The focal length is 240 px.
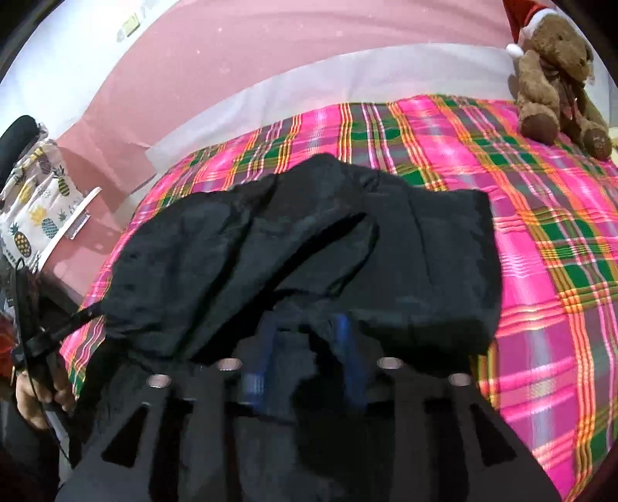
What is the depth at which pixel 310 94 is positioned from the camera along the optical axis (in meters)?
0.587

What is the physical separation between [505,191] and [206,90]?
2.831 feet

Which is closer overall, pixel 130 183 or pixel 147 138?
pixel 147 138

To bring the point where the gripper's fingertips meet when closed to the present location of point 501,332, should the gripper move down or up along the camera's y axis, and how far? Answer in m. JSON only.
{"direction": "down", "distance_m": 0.028}

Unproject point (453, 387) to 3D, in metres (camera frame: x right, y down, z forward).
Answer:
(0.048, 0.042, 0.058)

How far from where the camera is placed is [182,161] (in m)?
0.775

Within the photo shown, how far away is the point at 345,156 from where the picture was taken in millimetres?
421

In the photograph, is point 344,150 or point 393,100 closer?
point 344,150

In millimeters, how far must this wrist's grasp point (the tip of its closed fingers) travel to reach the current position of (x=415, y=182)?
286

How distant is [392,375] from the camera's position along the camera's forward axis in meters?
0.068

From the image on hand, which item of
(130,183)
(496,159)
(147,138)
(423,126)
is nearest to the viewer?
(496,159)

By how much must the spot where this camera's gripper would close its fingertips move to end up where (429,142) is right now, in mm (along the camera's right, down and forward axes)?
(237, -263, 248)

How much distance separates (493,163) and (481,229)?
0.254m

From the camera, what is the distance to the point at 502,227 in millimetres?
215

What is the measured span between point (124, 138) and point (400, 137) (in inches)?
45.11

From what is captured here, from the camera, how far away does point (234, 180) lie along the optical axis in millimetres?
516

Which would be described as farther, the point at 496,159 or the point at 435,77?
the point at 435,77

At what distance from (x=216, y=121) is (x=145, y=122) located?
1.196ft

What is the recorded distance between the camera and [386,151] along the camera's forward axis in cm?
39.5

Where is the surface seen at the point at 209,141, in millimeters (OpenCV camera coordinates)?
(-365, -445, 761)

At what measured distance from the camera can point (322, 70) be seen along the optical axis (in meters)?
0.518

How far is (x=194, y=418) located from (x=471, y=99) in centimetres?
78.9

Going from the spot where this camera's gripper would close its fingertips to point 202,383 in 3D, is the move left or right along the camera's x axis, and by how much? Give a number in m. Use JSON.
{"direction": "left", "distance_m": 0.035}

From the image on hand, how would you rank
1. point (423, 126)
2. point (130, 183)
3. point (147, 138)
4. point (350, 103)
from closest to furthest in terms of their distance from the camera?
point (423, 126) < point (350, 103) < point (147, 138) < point (130, 183)

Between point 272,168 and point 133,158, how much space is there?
901mm

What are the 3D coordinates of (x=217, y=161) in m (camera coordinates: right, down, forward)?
(-0.260, -0.285, 0.615)

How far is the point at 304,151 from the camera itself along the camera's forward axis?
0.483 m
